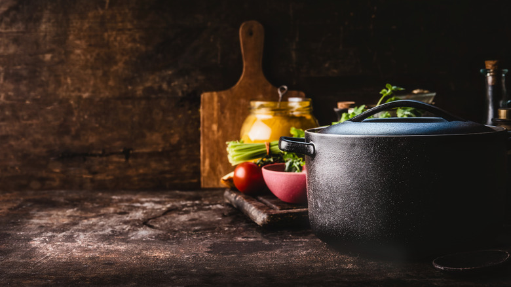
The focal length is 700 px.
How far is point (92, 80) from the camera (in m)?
1.44
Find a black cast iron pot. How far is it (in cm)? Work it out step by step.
Position in the image: (405, 181)
Endpoints: (306, 179), (505, 185)
Size in the image = sqrt((505 - 306)^2 + (185 - 179)^2) = 199 px
Physical size: about 22.9 cm
Distance = focal length * physical size / size in the image = 700 * 22.9 / 199 = 80.6 cm
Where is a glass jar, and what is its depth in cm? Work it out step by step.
Position in the image: (276, 119)
Endpoints: (240, 132), (312, 109)
Size in the image = sqrt((312 - 240)^2 + (132 - 109)^2) = 76 px
Physical size: about 13.6 cm
Distance = focal length * physical size / size in the image = 700 * 13.6 / 76 = 125.3 cm
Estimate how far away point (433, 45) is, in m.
1.45
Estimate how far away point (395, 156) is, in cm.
79.3
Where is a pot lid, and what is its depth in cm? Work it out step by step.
Position in the image: (405, 123)
Endpoints: (320, 131), (492, 128)
Size in the image = sqrt((492 - 320)^2 + (131 - 128)^2) = 172 px
Physical size: about 20.0 cm
Distance = focal length * physical size / size in the image = 700 * 20.0 / 172 = 81.4 cm
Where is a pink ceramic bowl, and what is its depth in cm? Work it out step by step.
Position in the image: (285, 183)
Endpoints: (263, 167), (306, 198)
Size in the image = sqrt((306 - 263)^2 + (198 - 167)^2) = 53 px
Physical size: about 7.9 cm
Distance = focal length * physical size / size in the image = 700 * 7.9 / 53 = 104.3 cm
